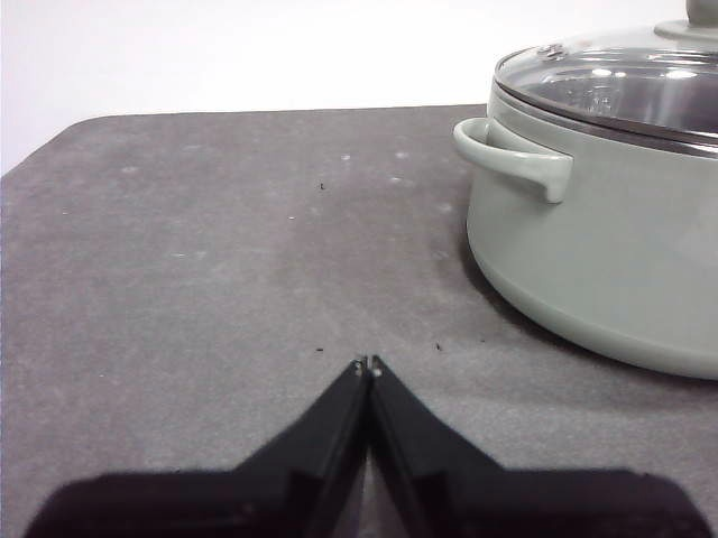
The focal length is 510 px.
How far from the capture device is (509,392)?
0.914ft

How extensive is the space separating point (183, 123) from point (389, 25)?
317 millimetres

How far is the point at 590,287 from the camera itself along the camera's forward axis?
26.4 cm

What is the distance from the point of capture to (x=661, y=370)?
27.0 cm

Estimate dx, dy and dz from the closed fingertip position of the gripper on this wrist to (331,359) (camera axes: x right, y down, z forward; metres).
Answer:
(-0.021, 0.027, 0.171)

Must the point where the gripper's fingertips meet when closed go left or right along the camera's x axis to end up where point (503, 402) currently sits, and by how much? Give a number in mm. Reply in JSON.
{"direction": "right", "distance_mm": 73}

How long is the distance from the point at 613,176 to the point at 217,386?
23.0 centimetres

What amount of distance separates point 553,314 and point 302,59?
58.0 cm

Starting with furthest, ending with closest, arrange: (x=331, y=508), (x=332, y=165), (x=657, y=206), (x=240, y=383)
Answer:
(x=332, y=165) → (x=240, y=383) → (x=657, y=206) → (x=331, y=508)

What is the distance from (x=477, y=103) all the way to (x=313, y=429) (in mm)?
766

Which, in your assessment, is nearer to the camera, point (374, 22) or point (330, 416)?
point (330, 416)

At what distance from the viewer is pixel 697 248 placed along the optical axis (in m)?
0.225

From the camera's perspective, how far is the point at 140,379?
290 millimetres

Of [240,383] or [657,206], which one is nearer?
[657,206]

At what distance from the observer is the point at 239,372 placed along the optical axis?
29.4 centimetres

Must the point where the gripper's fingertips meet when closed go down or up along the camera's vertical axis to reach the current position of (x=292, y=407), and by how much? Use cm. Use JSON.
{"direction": "down", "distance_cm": 4.7}

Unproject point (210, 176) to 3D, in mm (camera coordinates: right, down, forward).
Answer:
(-168, -100, 545)

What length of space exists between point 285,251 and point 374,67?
17.34 inches

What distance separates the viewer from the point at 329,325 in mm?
331

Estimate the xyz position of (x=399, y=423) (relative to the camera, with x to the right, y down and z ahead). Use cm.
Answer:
(0.6, 2.8, 9.3)

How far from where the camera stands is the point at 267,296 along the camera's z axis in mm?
358

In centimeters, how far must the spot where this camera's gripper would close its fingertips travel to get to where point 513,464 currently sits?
14.5

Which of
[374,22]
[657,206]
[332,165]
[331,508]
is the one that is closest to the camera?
[331,508]

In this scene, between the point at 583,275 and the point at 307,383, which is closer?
the point at 583,275

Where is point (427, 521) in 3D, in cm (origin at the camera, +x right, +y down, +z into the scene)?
(0.8, 3.2, 6.4)

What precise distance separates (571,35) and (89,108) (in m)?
0.697

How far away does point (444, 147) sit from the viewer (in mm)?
605
